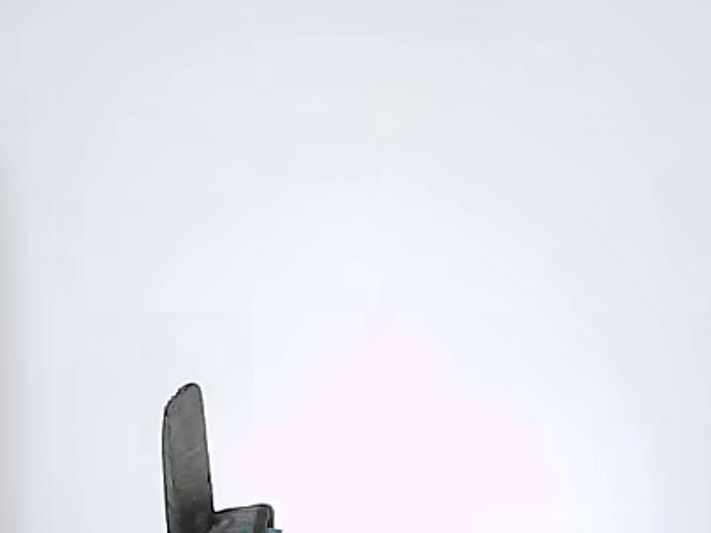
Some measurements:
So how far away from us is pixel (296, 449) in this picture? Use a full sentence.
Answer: The distance between the lens and pixel (296, 449) is 28.8 cm.
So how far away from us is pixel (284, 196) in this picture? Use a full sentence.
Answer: The distance between the lens and pixel (284, 196) is 32.0 cm.
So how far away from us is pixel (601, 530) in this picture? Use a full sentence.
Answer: The distance between the lens and pixel (601, 530) is 27.5 cm.
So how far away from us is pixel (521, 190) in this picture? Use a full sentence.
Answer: The distance between the lens and pixel (521, 190) is 31.7 cm.
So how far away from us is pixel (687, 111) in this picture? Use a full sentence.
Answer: The distance between the lens and pixel (687, 111) is 32.6 cm.
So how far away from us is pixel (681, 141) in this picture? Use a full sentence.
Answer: The distance between the lens and pixel (681, 141) is 32.2 cm.
